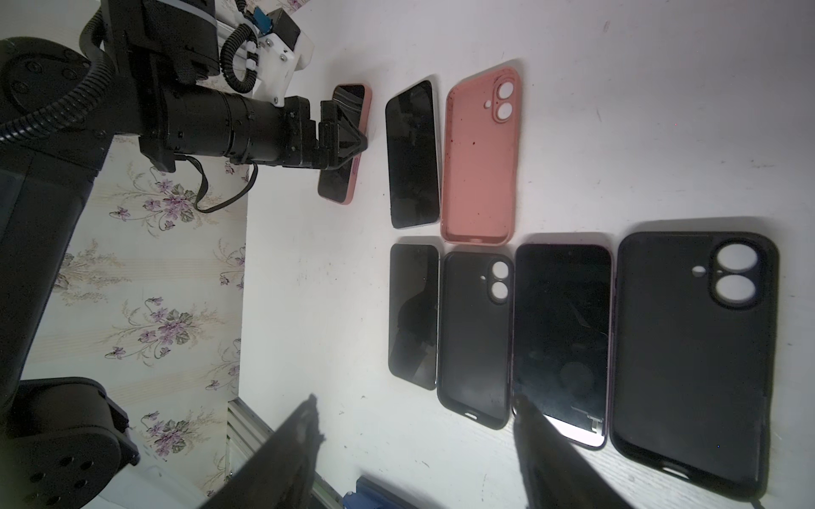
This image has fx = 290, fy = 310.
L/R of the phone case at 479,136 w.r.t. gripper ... right
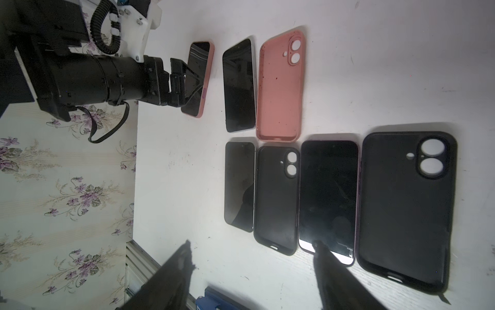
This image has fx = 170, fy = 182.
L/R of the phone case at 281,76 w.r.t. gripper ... right
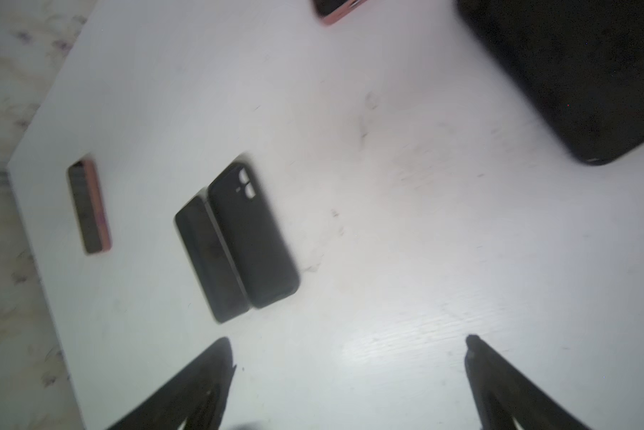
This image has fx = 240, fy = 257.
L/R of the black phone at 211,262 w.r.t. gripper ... left
